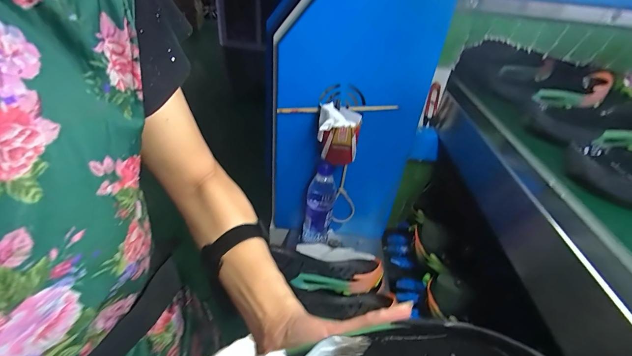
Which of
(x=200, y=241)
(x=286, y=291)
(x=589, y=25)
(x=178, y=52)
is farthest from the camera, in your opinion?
(x=589, y=25)

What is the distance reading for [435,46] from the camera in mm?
518

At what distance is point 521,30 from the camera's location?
20.91 inches

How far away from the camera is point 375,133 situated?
689 millimetres

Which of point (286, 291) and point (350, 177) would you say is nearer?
point (286, 291)

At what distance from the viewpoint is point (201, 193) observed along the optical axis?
36.0cm

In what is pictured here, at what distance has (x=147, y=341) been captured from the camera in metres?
0.30

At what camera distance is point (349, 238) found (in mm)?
776

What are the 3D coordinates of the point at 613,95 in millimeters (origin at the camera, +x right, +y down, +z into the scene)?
(684, -189, 705)

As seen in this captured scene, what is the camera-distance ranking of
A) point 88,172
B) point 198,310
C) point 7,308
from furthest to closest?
point 198,310, point 88,172, point 7,308

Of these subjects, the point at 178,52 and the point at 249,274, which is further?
the point at 249,274

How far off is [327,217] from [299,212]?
0.11 metres

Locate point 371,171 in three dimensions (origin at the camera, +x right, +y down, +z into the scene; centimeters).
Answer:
(13.4, -1.6, 74.5)

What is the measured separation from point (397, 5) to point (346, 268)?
49.5 centimetres

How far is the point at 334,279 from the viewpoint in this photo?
0.58m

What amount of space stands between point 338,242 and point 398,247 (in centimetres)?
18.2

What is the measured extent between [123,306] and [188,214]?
12.8cm

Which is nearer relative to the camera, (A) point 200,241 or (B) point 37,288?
(B) point 37,288

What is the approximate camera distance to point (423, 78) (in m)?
0.56

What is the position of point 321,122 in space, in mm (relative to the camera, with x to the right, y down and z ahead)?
(9, -101, 555)

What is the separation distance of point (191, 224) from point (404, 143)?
467mm

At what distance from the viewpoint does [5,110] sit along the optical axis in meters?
0.14
